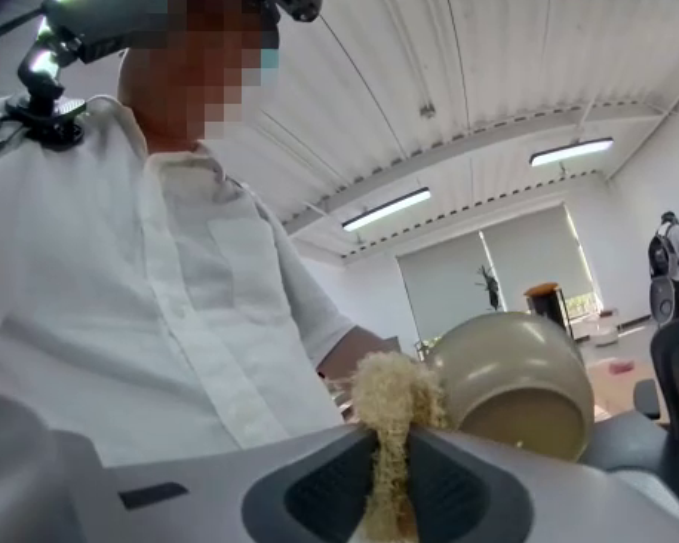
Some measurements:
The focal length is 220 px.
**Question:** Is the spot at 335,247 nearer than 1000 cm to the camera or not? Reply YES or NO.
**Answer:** YES.

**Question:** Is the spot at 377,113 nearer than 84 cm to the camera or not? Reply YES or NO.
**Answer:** NO.

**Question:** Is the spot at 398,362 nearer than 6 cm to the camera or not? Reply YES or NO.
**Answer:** NO.

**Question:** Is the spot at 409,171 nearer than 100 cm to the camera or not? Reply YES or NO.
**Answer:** NO.

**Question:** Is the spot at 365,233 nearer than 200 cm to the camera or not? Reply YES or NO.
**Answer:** NO.

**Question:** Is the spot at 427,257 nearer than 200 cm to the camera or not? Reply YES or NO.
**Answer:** NO.

